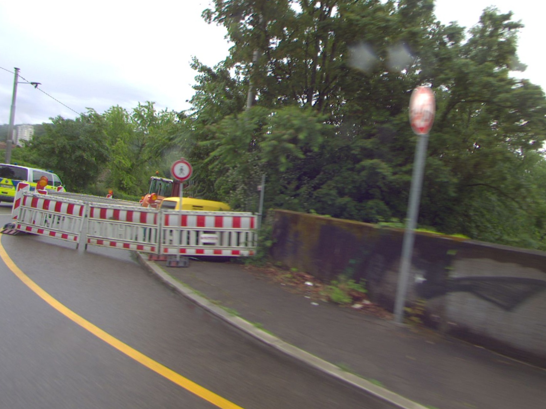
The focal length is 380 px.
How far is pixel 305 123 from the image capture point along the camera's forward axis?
819 cm

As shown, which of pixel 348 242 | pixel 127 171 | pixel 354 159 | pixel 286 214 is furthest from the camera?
pixel 127 171

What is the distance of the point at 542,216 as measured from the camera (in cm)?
852

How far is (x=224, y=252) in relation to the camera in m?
8.71

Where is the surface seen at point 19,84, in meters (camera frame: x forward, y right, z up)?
(30.03, -18.80, 8.56)

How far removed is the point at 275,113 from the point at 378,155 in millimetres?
3021

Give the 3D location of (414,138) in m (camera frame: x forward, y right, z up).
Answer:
(8.65, 3.31, 1.47)

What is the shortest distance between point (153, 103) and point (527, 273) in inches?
2140

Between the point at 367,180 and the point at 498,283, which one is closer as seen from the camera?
the point at 498,283

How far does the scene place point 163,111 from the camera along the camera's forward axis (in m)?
53.6

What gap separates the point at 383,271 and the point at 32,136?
132ft

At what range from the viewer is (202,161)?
44.2ft

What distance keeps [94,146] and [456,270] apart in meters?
37.3

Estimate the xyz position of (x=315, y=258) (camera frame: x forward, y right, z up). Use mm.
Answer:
(7043, 809, -972)

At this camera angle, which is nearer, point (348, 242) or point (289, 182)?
point (348, 242)

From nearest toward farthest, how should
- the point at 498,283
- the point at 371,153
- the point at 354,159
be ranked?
the point at 498,283 → the point at 371,153 → the point at 354,159

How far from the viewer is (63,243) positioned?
983cm

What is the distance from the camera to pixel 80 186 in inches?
1499

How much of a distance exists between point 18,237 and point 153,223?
3912 millimetres

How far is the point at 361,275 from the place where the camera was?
6.00 m

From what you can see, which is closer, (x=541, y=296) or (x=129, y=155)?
(x=541, y=296)

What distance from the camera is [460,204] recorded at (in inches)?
417

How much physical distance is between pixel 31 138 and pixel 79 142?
191 inches
